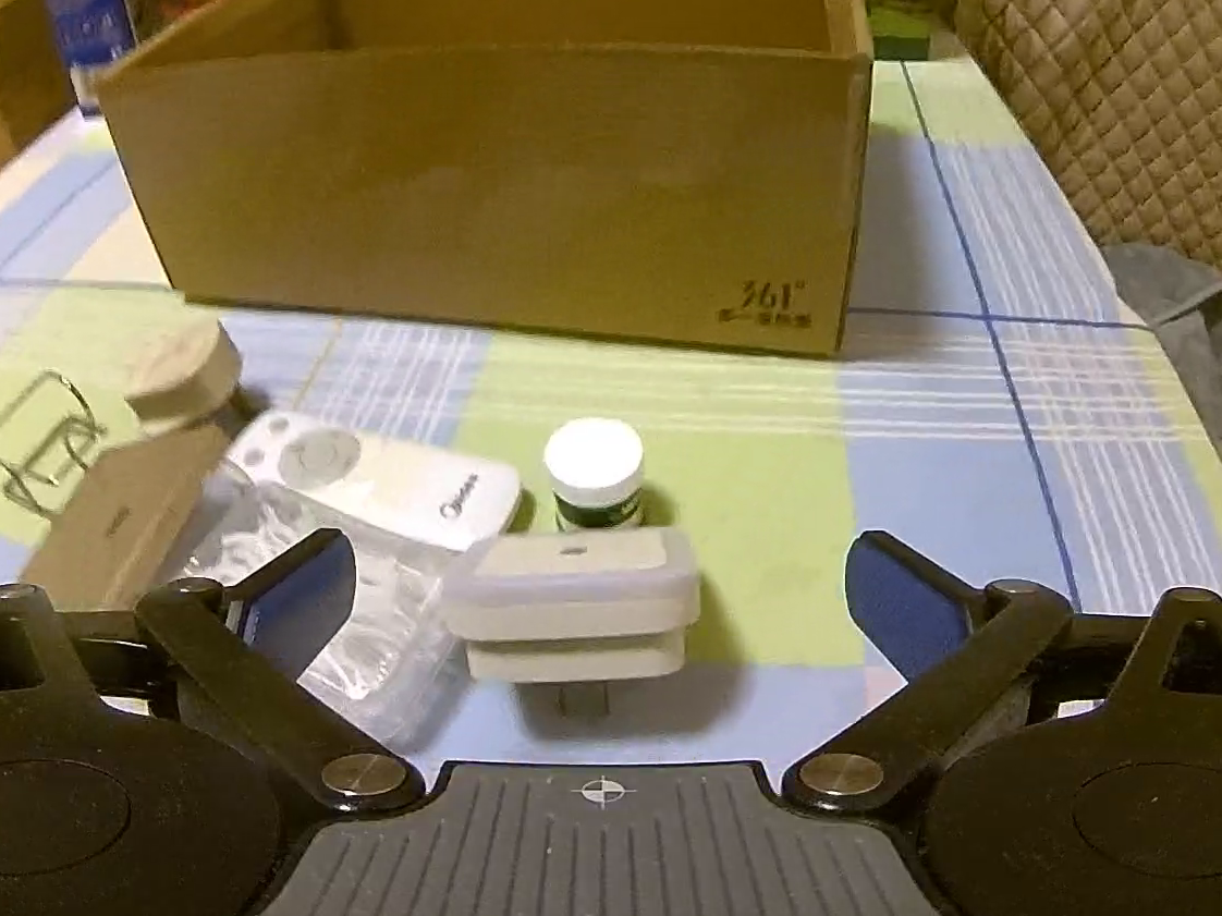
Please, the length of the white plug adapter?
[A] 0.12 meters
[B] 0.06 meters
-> B
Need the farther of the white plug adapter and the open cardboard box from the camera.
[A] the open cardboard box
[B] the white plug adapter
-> A
